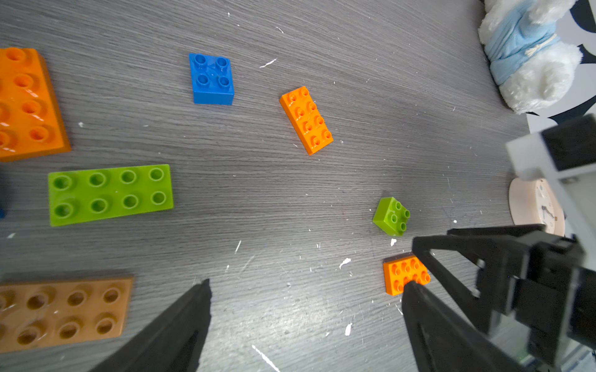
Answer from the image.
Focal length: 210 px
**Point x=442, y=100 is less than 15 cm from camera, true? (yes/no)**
No.

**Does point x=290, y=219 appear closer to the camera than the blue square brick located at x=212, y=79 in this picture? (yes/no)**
No.

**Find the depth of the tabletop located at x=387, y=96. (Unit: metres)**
0.298 m.

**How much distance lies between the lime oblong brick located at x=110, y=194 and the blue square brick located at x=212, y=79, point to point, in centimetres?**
10.7 cm.

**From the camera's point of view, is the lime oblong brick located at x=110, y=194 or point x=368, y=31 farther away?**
Point x=368, y=31.

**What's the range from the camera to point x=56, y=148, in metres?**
0.130 m.

